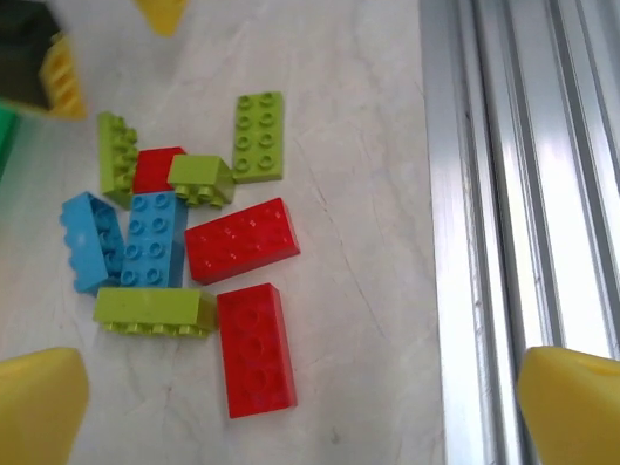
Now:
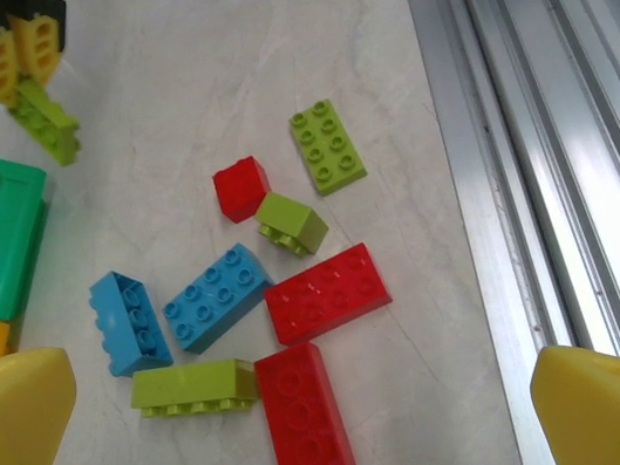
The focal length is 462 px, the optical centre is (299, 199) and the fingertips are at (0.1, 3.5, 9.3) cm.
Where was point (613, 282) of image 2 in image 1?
[552, 272]
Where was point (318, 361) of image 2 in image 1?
[277, 303]
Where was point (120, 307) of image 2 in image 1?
[91, 228]
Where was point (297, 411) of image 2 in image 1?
[250, 344]
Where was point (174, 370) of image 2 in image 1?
[139, 292]
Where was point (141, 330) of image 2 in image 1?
[109, 253]
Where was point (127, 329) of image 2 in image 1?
[96, 250]
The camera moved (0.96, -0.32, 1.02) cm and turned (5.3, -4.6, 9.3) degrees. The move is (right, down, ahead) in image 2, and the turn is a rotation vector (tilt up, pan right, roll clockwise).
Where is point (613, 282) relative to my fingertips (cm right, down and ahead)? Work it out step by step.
Same point in image 1: (552, 272)
Lens distortion: small
Corrected for the turn = (552, 272) rotated by (-5.3, 4.6, -9.3) degrees = (620, 273)
Shift in y = 273 - 282 = -9 px, too small to triangulate
Estimated depth ≈ 21.8 cm
Right of the camera ≈ 15.1 cm
Down from the camera ≈ 4.0 cm
From the fingertips = (right, down, depth) - fingertips = (15.1, 4.0, 21.8) - (0.1, 3.5, 9.3) = (15.0, 0.5, 12.5) cm
Would closing now pinch that exact spot? no
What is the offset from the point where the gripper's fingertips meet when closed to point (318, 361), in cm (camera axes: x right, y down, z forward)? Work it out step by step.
Same point in image 1: (277, 303)
Lens distortion: small
Corrected for the turn = (277, 303) rotated by (-5.3, 4.6, -9.3) degrees = (335, 348)
Shift in x = 335 - 318 = 17 px
Pixels from centre = 335 - 299 = 36 px
Depth = (focal length * move right - pixels from centre * move ahead) / shift = (462 * 0.96 - 36 * 1.02) / 17 = (443.52 - 36.72) / 17 = 406.8 / 17 = 23.9 cm
Right of the camera = (x - centre x) * depth / focal length = (318 - 299) * 23.9 / 462 = 1.0 cm
Down from the camera = (y - centre y) * depth / focal length = (361 - 199) * 23.9 / 462 = 8.4 cm
From the fingertips = (right, down, depth) - fingertips = (1.0, 8.4, 23.9) - (0.1, 3.5, 9.3) = (0.9, 4.9, 14.6) cm
Would closing now pinch that exact spot? no
